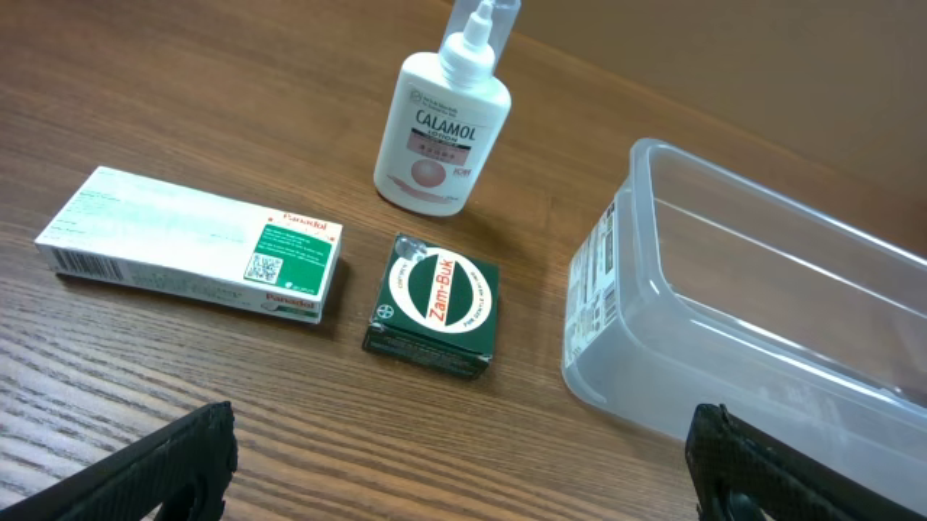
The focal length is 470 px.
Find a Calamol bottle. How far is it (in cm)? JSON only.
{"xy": [452, 102], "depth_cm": 24.4}
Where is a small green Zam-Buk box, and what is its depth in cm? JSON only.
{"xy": [432, 319], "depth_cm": 23.0}
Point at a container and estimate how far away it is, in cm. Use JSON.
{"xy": [748, 308], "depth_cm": 33.6}
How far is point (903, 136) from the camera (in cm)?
57.5
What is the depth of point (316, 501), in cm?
18.9
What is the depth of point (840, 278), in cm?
30.2
